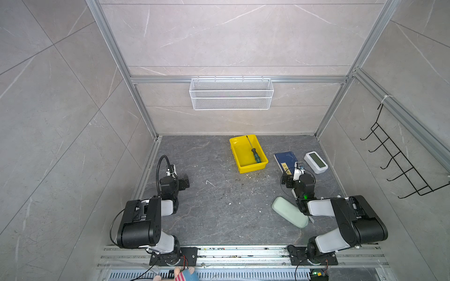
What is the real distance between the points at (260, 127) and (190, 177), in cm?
60.5
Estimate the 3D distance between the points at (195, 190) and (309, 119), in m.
0.89
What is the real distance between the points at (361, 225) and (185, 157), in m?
0.92
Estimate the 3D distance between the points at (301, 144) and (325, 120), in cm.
22.6
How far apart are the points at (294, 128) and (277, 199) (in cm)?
59.4
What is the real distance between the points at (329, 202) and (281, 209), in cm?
32.4
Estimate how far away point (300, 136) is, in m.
1.24
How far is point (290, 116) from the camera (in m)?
1.15
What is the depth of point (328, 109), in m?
1.11
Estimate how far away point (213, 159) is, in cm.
109.7
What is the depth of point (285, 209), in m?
0.86
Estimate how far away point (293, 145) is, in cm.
118.3
